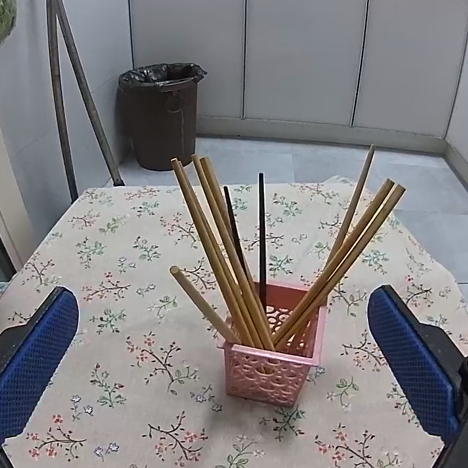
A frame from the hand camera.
[request] Across, is the brown bin at 159,96 bigger than 320 millimeters?
[reply] No
[request] For this photo, is the thin bamboo chopstick at 226,290 or the brown bin at 159,96 closer to the camera? Reply in plain English.
[reply] Of the thin bamboo chopstick at 226,290 and the brown bin at 159,96, the lower depth value goes to the thin bamboo chopstick.
[request] Can you measure the brown bin at 159,96 to the pink perforated plastic holder at 255,374? Reply in plain English.
[reply] The 3D distance between the brown bin at 159,96 and the pink perforated plastic holder at 255,374 comes to 885 millimeters.
[request] What's the range from the camera to the pink perforated plastic holder at 255,374? Reply in plain English.
[reply] The pink perforated plastic holder at 255,374 sits 272 millimeters from the camera.
